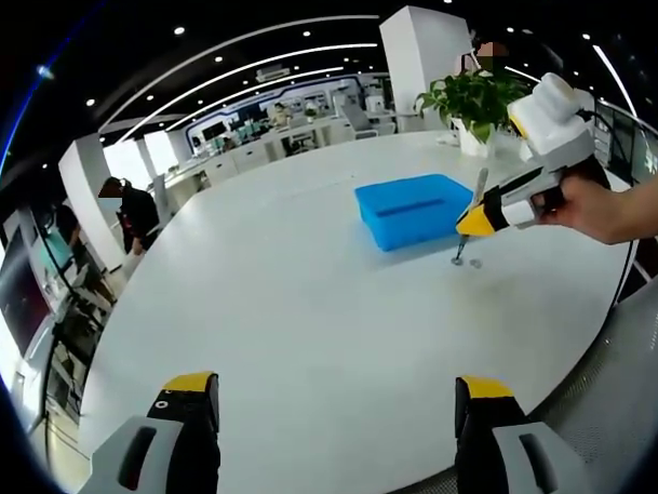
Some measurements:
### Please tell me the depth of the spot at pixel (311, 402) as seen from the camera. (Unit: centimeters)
The spot at pixel (311, 402) sits about 16.5 cm away.

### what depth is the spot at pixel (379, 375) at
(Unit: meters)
I'd say 0.173 m.

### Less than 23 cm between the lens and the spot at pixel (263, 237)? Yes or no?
no

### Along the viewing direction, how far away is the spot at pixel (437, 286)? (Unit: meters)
The camera is 0.237 m from the spot at pixel (437, 286).

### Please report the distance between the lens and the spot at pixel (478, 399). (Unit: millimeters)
I'd say 63 mm.

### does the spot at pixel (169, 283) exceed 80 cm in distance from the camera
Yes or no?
no

